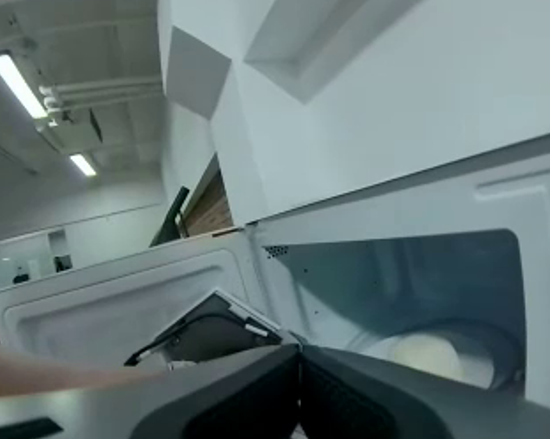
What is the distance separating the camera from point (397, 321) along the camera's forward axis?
1.211ft

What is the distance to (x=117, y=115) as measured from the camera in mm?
3528

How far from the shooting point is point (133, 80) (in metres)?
2.54

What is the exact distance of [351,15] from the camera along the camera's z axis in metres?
0.50

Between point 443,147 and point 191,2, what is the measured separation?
0.80 m

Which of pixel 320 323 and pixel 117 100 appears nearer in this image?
pixel 320 323

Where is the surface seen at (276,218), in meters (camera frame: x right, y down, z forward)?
(0.002, -0.001, 0.270)

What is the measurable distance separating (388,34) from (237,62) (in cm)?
42.3

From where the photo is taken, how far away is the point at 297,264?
36.1 cm

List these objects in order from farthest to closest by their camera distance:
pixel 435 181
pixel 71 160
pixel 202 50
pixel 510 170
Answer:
pixel 71 160, pixel 202 50, pixel 435 181, pixel 510 170

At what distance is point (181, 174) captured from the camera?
8.417 ft

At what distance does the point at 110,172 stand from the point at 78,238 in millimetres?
1356

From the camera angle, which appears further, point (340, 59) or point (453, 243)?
point (340, 59)

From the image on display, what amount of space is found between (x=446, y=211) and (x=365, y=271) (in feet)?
1.11

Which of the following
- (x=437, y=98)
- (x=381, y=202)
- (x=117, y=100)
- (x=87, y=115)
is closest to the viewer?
(x=381, y=202)

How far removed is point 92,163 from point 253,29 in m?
5.23

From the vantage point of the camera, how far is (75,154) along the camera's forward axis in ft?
12.67

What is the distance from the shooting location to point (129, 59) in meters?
2.49

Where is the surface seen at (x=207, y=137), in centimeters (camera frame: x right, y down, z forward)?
(-35.9, -43.2, 137.3)

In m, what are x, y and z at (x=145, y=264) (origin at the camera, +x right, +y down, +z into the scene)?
(-0.147, 0.051, 0.292)

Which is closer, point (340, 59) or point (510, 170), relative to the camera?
point (510, 170)

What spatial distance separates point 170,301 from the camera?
0.31 m

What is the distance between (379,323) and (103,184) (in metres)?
5.59
